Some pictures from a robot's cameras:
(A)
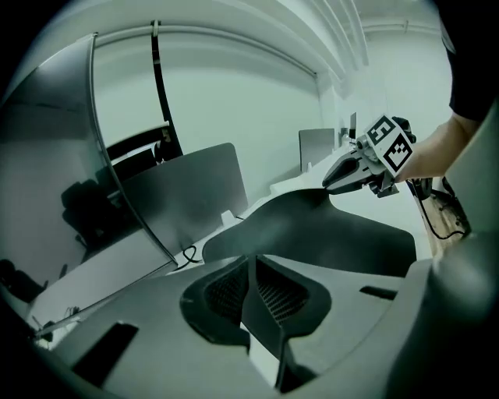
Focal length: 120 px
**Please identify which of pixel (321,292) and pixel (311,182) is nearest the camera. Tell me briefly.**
It looks like pixel (321,292) is nearer.

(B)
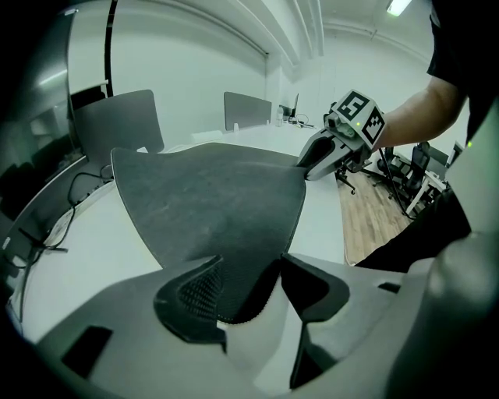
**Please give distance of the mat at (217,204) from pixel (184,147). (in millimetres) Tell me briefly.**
Somewhere around 473 mm.

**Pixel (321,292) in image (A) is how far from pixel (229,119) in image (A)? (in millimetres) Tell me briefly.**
Around 731 mm.

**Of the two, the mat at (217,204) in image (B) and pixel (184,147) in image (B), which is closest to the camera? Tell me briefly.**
Closer: the mat at (217,204) in image (B)

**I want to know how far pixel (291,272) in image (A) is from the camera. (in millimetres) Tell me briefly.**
It's 69 mm away.

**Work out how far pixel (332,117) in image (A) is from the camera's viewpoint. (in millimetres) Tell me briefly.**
That's 1192 mm.

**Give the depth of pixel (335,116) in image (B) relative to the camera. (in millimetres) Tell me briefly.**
170 mm, roughly.

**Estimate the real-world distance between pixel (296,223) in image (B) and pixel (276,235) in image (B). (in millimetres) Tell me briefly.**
Somewhere around 34 mm.

